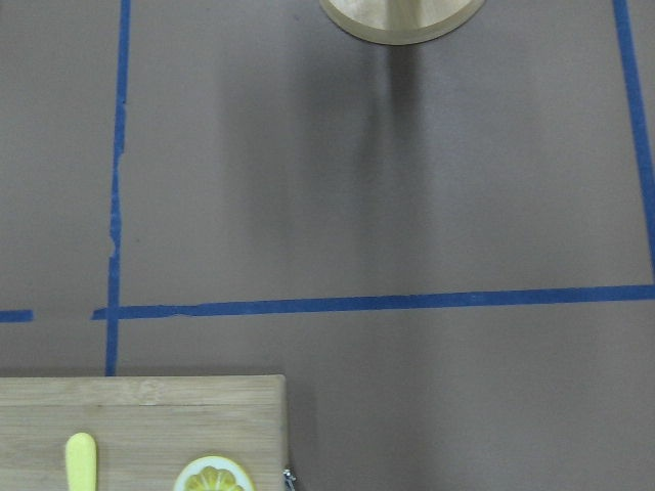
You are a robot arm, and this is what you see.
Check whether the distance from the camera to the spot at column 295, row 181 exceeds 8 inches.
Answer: yes
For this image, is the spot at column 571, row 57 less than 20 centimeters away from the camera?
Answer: no
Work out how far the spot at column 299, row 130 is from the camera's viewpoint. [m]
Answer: 0.373 meters
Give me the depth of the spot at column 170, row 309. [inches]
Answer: 14.5 inches
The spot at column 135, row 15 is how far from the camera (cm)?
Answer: 41.3 centimeters
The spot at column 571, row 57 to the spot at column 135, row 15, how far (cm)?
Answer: 35.9 centimeters
